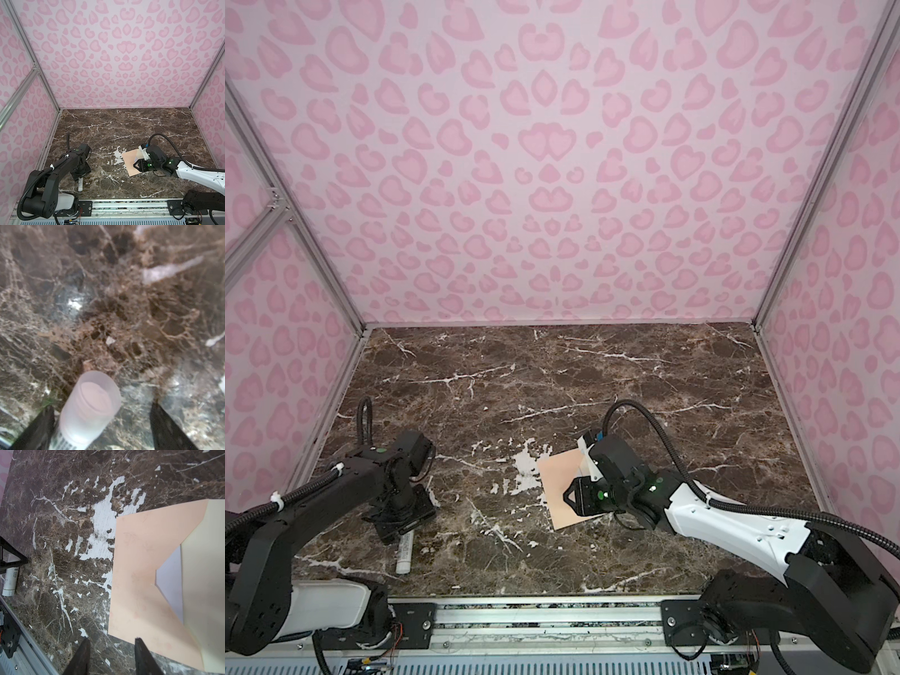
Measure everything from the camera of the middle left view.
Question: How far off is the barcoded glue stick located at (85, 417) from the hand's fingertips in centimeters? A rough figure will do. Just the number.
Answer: 2

